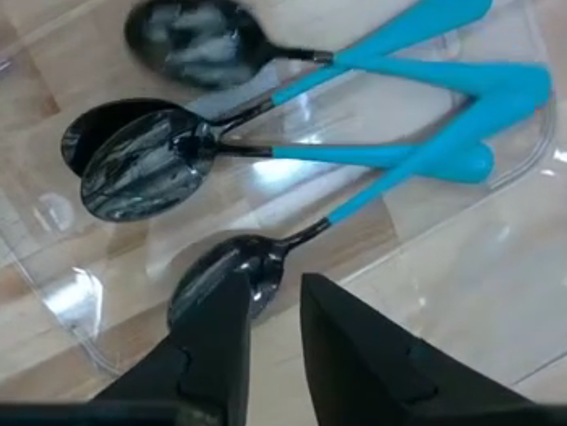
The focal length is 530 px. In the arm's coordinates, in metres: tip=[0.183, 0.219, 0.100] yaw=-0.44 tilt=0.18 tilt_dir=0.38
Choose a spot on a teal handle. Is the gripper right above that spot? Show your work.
Teal handle: at (456, 5)
Spot straight below the gripper: (221, 193)
Offset right in the image ~ 0.091 m
Offset up in the image ~ 0.074 m
Image right, in the arm's axes = (cos(yaw), sin(yaw)) = (cos(-0.44), sin(-0.44)) = (0.905, -0.426)
Image up, in the arm's axes = (-sin(yaw), cos(yaw)) = (0.426, 0.905)
Move = offset right * image right + offset up * image up = 0.091 * (0.905, -0.426) + 0.074 * (0.426, 0.905) = (0.114, 0.028) m
New position = tip + move = (0.183, 0.219) + (0.114, 0.028) = (0.297, 0.247) m
Length of the move = sqrt(0.114**2 + 0.028**2) = 0.117 m
Lined up (within 0.02 m)? 0.117 >= 0.02, so no
